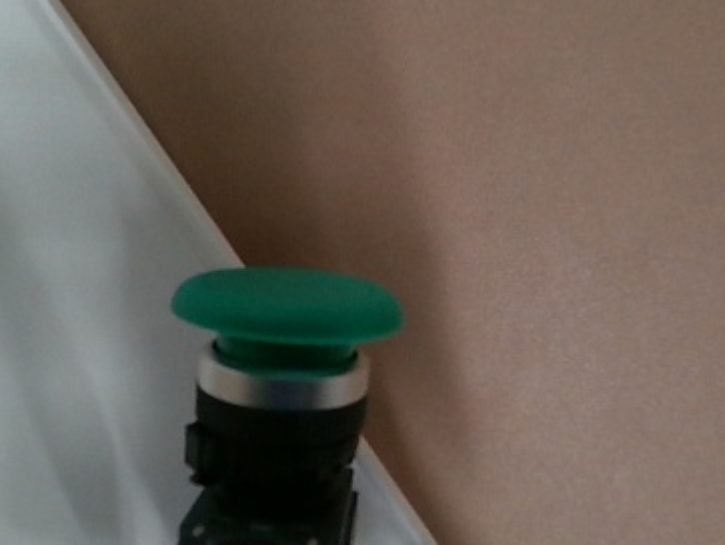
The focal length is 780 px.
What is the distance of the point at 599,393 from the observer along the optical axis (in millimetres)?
228

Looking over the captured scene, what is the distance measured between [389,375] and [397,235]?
42mm

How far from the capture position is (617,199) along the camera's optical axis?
22.4 cm

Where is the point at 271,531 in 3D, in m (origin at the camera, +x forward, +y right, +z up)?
(0.123, -0.015, -0.042)

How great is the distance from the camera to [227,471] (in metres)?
0.127

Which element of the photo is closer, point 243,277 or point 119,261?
point 243,277

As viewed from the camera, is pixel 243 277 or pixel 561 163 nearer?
pixel 243 277

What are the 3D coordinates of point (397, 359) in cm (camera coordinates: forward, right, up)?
(23.1, 1.0, -2.6)

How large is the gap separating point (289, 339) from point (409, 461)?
0.407 ft

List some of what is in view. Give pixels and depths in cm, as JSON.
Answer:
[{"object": "button", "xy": [287, 431], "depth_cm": 12.4}]

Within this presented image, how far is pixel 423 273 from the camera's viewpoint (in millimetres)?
229

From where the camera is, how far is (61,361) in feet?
0.738

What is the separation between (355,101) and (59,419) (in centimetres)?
12.8

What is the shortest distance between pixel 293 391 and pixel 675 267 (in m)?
0.145

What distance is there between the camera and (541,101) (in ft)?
0.735

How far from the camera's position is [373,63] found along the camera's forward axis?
0.226 metres

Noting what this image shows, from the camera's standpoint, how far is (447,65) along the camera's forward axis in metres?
0.225

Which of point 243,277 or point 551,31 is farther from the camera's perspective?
point 551,31
